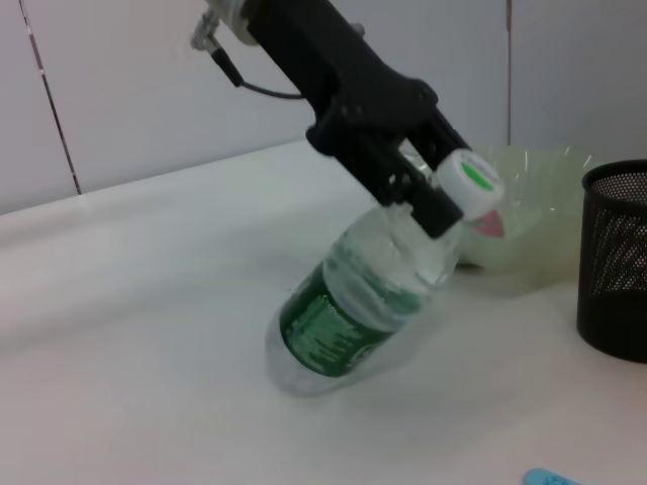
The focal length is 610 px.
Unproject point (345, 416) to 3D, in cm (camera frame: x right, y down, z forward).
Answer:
(0.9, 10.3, 36.5)

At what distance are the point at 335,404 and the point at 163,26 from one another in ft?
2.132

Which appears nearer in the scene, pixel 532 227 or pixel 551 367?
pixel 551 367

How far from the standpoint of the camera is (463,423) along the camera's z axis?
1.140 ft

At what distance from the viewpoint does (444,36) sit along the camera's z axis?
70.5 cm

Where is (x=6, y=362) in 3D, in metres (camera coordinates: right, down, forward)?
(-0.245, 0.089, 0.467)

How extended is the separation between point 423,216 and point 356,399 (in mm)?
129

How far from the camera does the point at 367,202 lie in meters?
0.690

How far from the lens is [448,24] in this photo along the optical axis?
691 mm

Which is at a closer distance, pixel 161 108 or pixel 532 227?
pixel 532 227

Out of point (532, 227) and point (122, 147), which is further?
point (122, 147)

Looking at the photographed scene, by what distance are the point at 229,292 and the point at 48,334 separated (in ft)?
0.484

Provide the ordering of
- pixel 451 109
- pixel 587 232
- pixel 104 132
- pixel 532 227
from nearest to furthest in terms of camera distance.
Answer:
1. pixel 587 232
2. pixel 532 227
3. pixel 451 109
4. pixel 104 132

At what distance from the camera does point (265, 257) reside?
58.7cm

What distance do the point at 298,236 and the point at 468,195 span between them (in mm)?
323

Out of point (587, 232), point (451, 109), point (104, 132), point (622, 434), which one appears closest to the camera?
point (622, 434)

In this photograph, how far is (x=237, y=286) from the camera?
0.538 metres

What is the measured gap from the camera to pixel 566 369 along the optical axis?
1.249ft

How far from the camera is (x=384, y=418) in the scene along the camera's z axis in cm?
35.9

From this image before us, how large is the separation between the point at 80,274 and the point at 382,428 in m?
0.378

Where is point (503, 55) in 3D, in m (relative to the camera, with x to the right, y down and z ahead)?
(0.178, -0.194, 0.633)

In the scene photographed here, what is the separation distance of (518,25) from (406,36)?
0.186 metres

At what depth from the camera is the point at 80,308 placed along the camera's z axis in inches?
21.08
